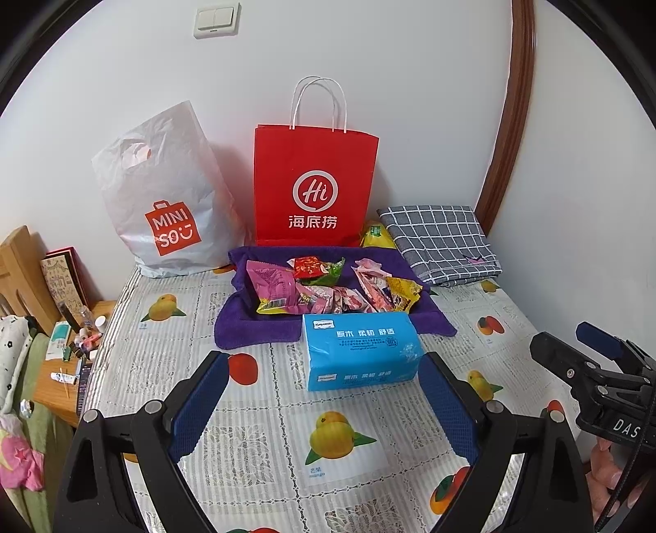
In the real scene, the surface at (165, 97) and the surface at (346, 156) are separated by 0.40m, point to point.
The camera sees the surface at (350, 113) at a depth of 0.46m.
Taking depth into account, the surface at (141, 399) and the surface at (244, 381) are 0.16m apart.
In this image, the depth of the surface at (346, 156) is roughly 0.42m.
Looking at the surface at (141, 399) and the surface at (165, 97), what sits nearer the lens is the surface at (141, 399).
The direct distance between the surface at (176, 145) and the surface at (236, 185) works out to 0.22m.
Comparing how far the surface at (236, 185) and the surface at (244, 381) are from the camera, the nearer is the surface at (244, 381).
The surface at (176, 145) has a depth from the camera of 0.29m.
